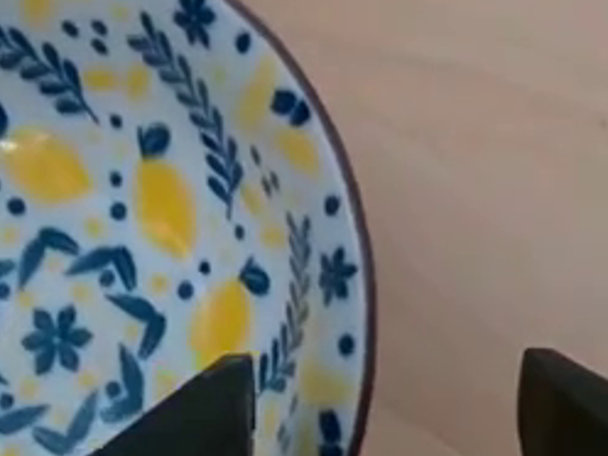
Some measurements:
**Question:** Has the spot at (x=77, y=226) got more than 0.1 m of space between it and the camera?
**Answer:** Yes

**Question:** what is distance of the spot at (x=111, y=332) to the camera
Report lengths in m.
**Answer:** 0.148

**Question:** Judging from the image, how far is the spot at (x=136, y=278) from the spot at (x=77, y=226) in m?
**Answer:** 0.016

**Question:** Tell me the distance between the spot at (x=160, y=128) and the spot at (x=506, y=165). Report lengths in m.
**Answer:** 0.068

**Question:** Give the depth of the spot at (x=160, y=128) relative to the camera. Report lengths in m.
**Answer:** 0.141

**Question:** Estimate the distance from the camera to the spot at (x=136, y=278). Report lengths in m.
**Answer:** 0.149

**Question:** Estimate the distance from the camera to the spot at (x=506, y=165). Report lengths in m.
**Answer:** 0.158

